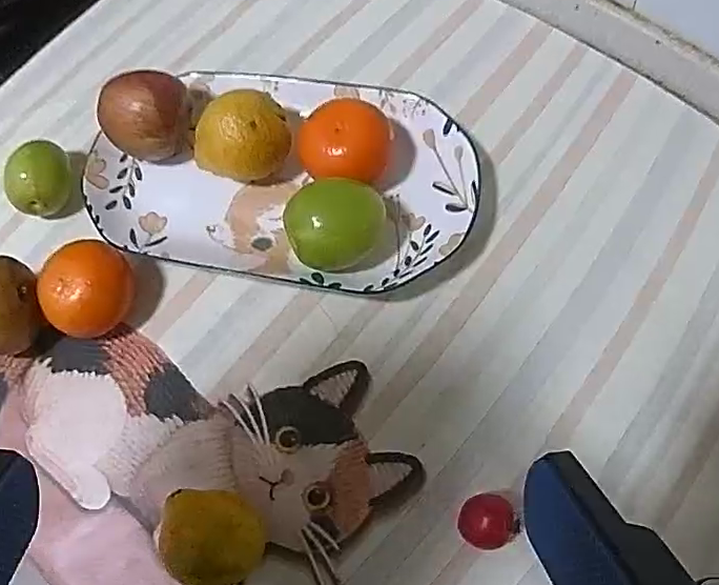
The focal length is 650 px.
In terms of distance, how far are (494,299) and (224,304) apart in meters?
0.172

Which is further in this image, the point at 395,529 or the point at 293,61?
the point at 293,61

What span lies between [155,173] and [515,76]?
11.14 inches

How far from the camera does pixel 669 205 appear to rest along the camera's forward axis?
42.3cm

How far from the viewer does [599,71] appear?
1.549 ft

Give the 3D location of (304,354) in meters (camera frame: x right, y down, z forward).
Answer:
(-0.034, 0.038, 0.397)

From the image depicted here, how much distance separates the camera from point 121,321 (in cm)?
41.1

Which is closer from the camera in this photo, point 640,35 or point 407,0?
point 640,35

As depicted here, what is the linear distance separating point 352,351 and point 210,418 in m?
0.096

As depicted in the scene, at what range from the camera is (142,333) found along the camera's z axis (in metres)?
0.409

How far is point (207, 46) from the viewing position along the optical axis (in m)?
0.509

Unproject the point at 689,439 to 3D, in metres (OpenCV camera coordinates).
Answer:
(0.206, 0.090, 0.360)

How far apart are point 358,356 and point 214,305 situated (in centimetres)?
10.0

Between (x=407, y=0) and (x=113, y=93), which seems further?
(x=407, y=0)

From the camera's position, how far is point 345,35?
50.2 centimetres

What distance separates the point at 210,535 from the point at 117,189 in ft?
0.848

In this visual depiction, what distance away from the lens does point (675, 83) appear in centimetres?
45.4

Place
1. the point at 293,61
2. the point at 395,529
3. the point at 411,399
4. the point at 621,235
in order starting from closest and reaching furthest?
1. the point at 395,529
2. the point at 411,399
3. the point at 621,235
4. the point at 293,61

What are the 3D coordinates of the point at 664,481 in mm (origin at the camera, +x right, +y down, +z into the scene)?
(187, 113, 352)

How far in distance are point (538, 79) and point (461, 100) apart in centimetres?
6.7

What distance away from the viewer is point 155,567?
1.138 ft

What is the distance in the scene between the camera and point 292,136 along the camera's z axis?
45.0cm

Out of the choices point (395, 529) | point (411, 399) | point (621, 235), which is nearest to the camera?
point (395, 529)
